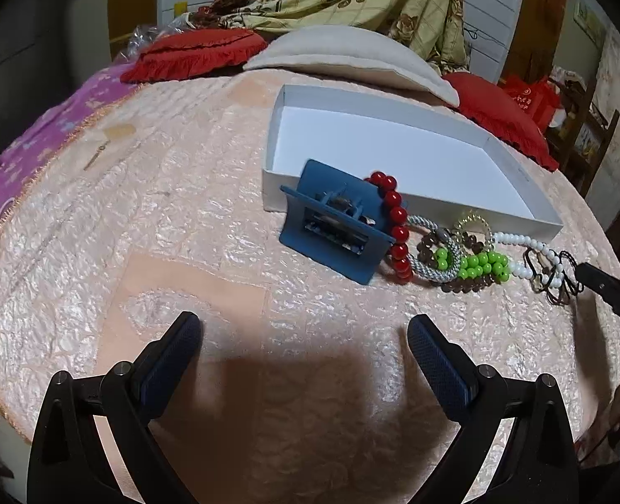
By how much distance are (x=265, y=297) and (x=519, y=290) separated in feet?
0.667

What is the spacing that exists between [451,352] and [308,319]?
7.4 cm

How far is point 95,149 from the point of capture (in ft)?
0.694

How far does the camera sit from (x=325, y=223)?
0.145 meters

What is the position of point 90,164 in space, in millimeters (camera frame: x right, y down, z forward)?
(-244, -96, 193)

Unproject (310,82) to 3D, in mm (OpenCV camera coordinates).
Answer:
(3, -301, 383)

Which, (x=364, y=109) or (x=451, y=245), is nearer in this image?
(x=451, y=245)

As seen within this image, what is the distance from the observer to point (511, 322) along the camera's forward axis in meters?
0.141

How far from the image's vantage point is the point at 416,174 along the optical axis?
0.230 m

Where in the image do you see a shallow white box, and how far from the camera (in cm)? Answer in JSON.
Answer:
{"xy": [452, 209], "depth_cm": 16.6}

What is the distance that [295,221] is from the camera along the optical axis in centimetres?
15.1

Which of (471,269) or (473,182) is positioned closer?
(471,269)

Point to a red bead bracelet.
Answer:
(398, 226)

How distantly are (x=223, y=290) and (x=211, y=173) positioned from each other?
0.365ft

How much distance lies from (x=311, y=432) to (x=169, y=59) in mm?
598

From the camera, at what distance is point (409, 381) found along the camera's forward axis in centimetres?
11.5

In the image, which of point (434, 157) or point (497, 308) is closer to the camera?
point (497, 308)

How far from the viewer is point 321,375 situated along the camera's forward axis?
0.113 metres

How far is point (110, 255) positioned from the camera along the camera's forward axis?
132 mm
